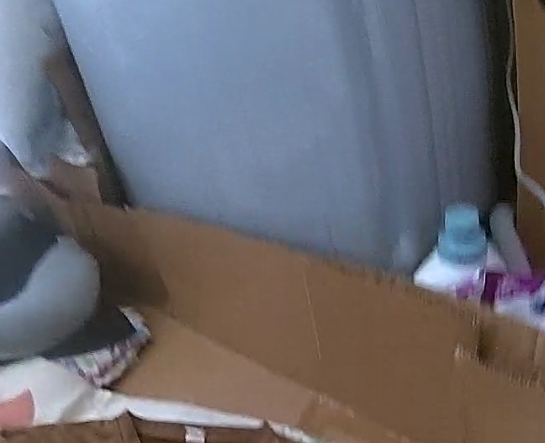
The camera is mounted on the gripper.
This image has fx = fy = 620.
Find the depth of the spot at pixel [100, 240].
Estimated at 96.2 cm.
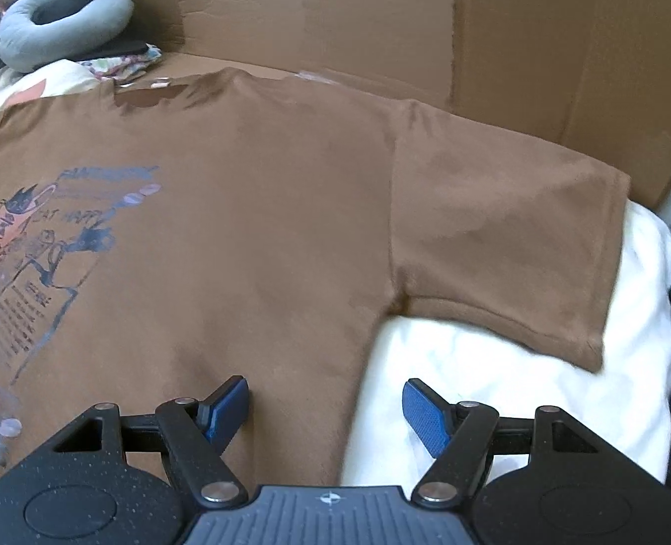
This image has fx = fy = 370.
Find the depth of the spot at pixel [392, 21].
Estimated at 30.4 cm.
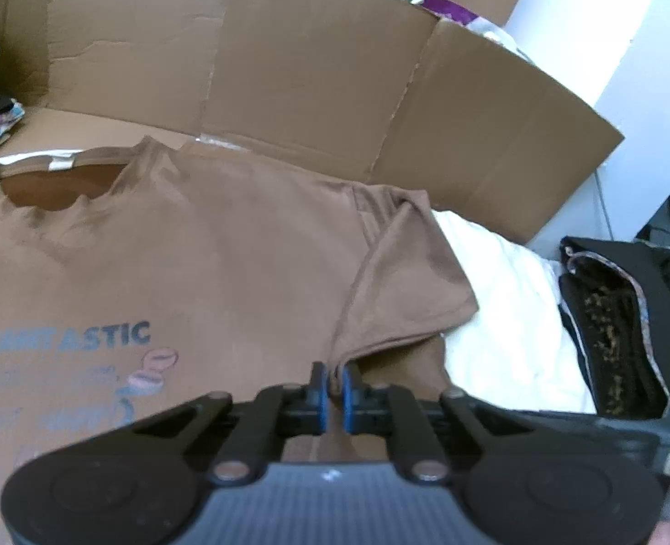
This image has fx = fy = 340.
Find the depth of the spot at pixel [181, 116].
Estimated at 32.5 cm.
